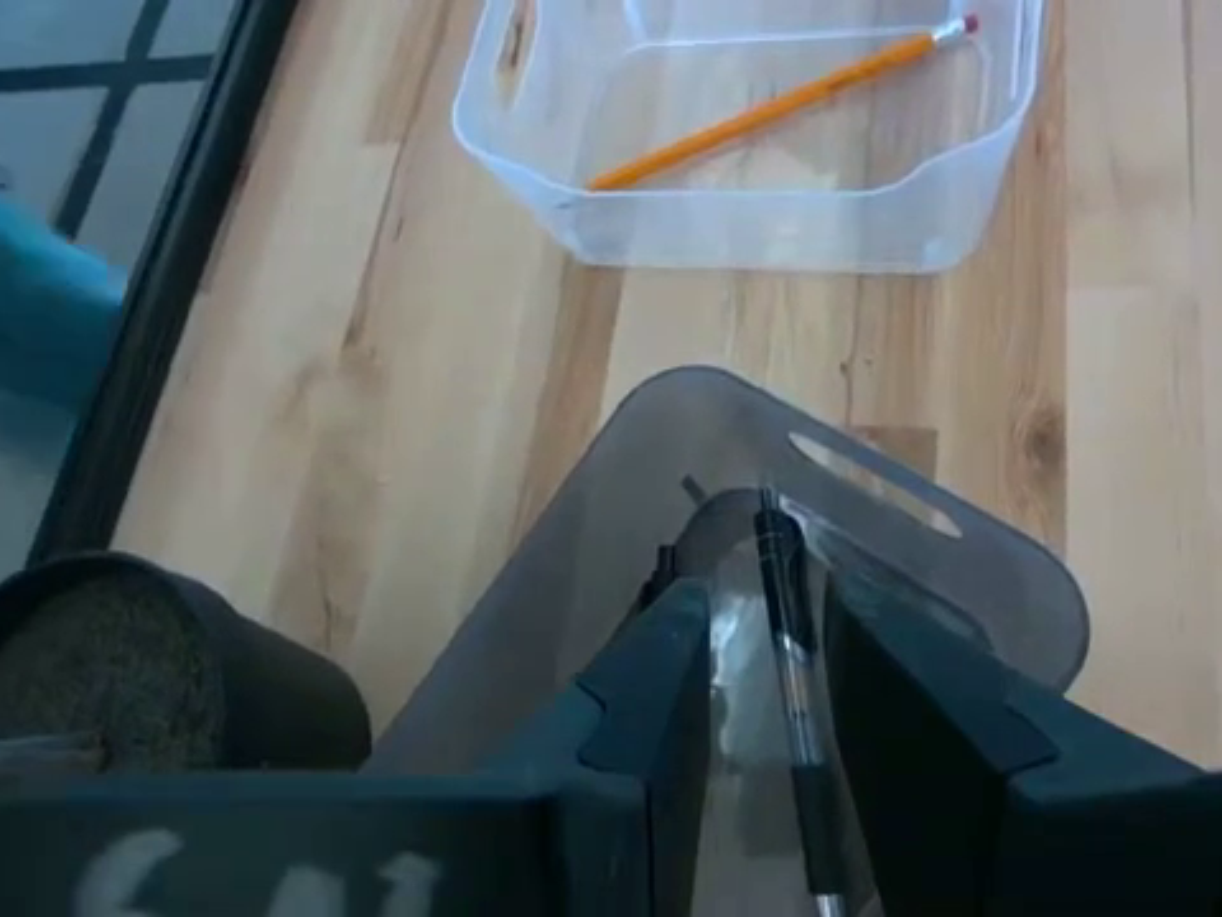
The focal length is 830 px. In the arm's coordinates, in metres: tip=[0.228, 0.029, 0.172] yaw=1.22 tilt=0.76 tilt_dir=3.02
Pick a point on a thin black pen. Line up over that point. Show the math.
Thin black pen: at (785, 668)
Spot straight below the gripper: (838, 728)
Gap right in the image ≈ -0.016 m
Gap up in the image ≈ 0.021 m
Image right, in the arm's axes = (cos(yaw), sin(yaw)) = (cos(1.22), sin(1.22)) = (0.344, 0.939)
Image up, in the arm's axes = (-sin(yaw), cos(yaw)) = (-0.939, 0.344)
Move = gap right × image right + gap up × image up = -0.016 × (0.344, 0.939) + 0.021 × (-0.939, 0.344) = (-0.025, -0.008) m
Goal = tip + move = (0.228, 0.029) + (-0.025, -0.008) = (0.203, 0.021) m
Distance to move = √((-0.025)² + (-0.008)²) = 0.026 m
Lined up to begin with (within 0.02 m)? 0.026 ≥ 0.02, so no
